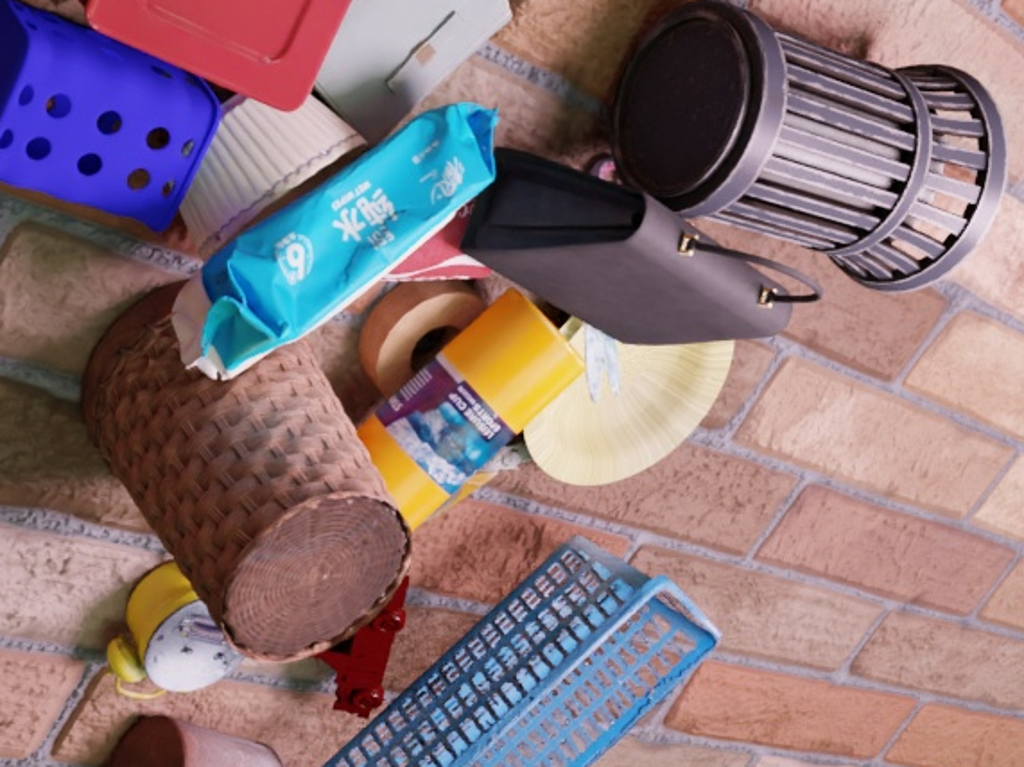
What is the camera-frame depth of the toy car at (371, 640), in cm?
119.9
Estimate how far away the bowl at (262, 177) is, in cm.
93.3
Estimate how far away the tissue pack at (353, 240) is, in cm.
93.3
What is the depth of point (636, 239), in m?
0.98
